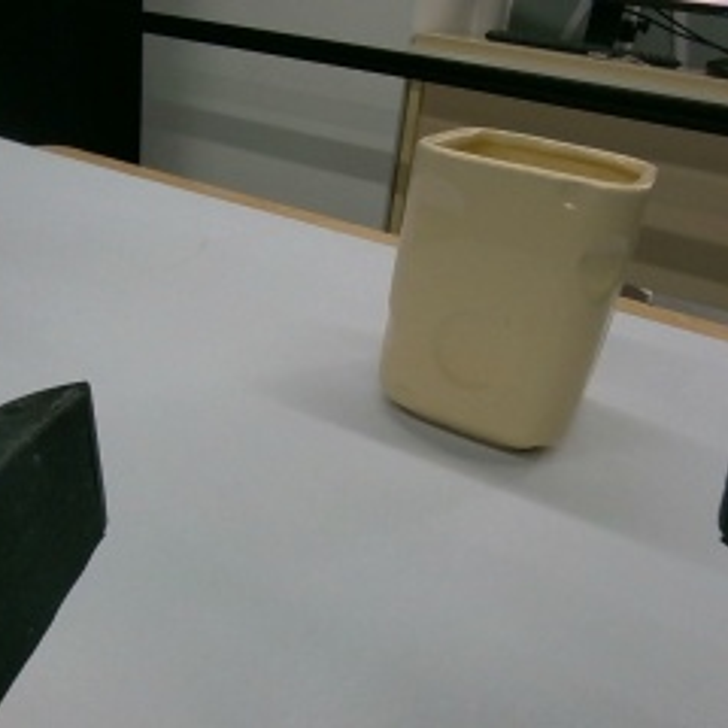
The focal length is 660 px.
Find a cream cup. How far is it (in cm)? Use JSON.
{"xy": [511, 289], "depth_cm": 22.9}
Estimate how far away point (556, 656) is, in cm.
17.8
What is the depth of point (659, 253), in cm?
137.4
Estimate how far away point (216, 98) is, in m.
1.693
